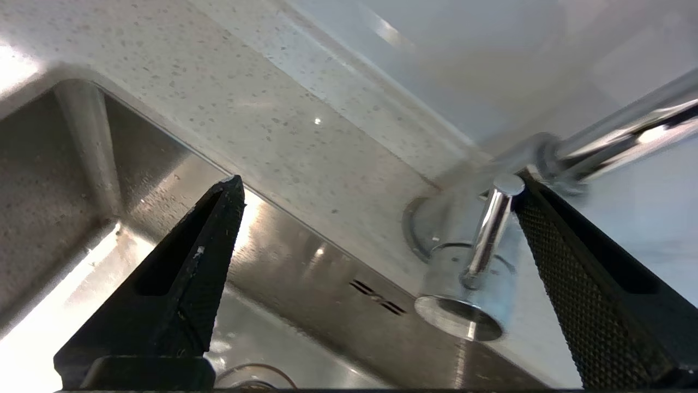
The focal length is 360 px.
excess range of the spot at pixel (x=49, y=275) relative to the spot at pixel (x=648, y=131) (inches): 7.6
distance the spot at pixel (x=409, y=166) to the spot at pixel (x=250, y=142) (inches): 4.8
range to the spot at pixel (x=409, y=166) (inches): 11.0
range to the spot at pixel (x=167, y=156) (inches): 9.5
